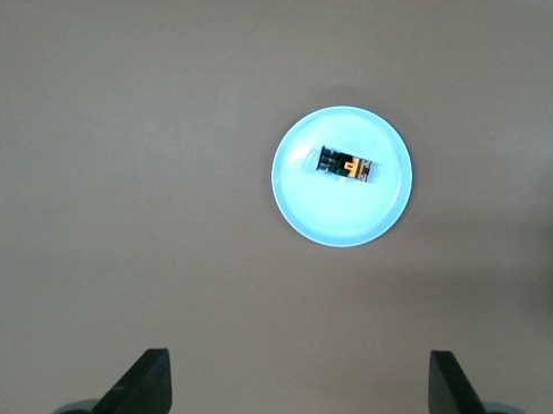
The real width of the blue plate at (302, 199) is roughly 7.4in.
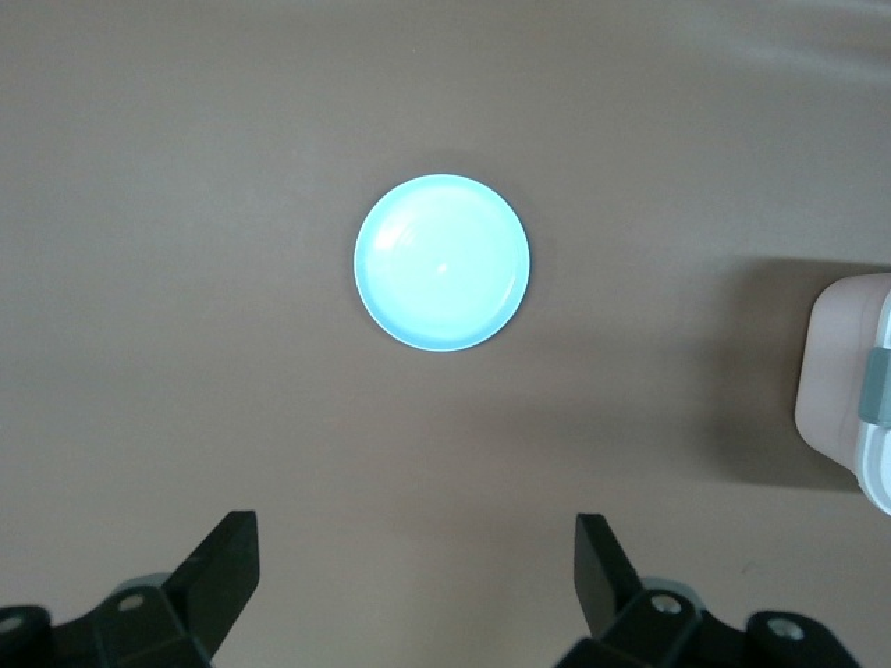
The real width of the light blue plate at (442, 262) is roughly 7.4in.
